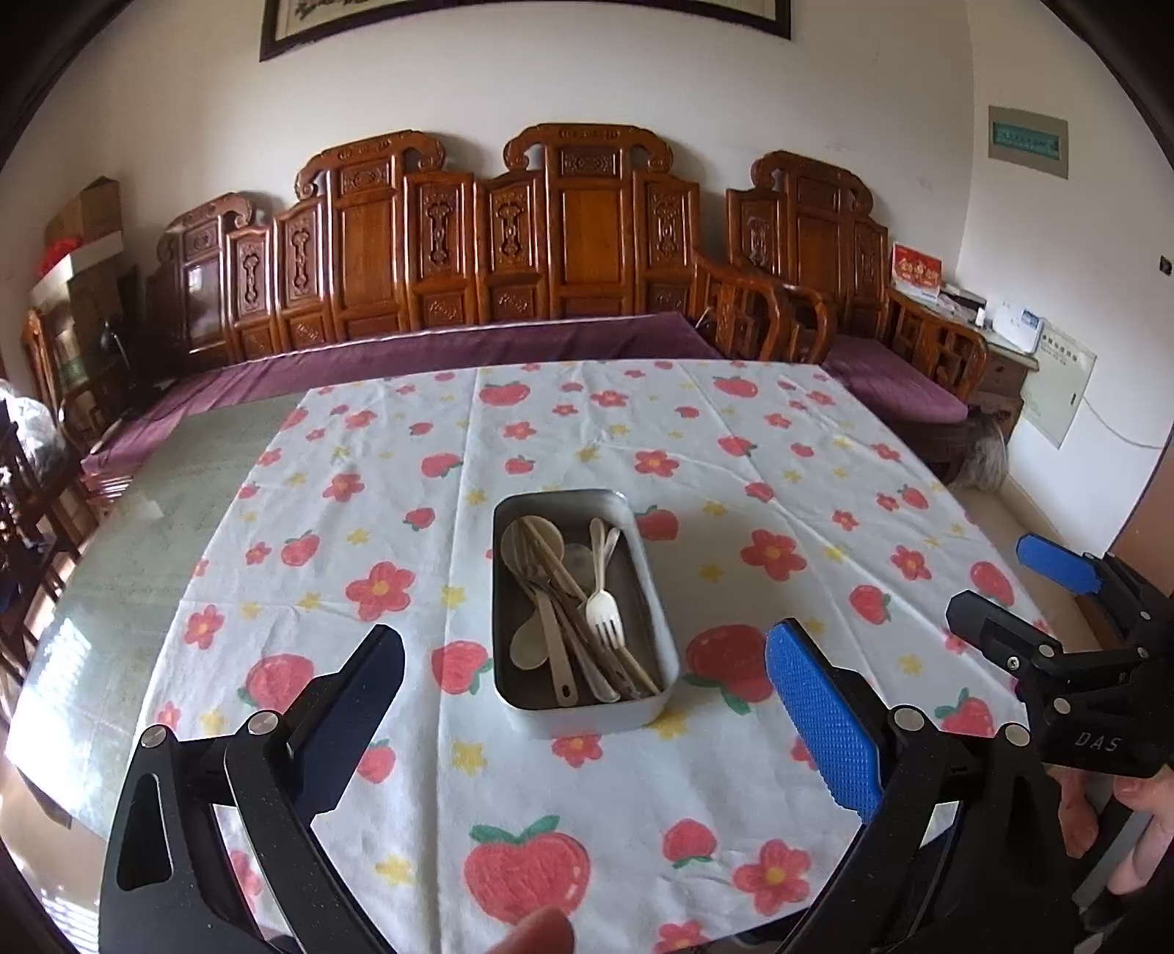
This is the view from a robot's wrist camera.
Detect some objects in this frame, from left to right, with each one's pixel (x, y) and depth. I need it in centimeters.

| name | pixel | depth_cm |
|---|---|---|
| carved wooden sofa | [387, 258] | 116.0 |
| rectangular metal tray | [528, 698] | 31.1 |
| white plastic fork | [601, 611] | 33.6 |
| purple seat cushion | [665, 335] | 118.4 |
| floral tablecloth | [762, 494] | 50.1 |
| carved wooden sofa | [808, 223] | 121.7 |
| purple seat cushion | [883, 382] | 100.9 |
| red calendar | [917, 274] | 128.0 |

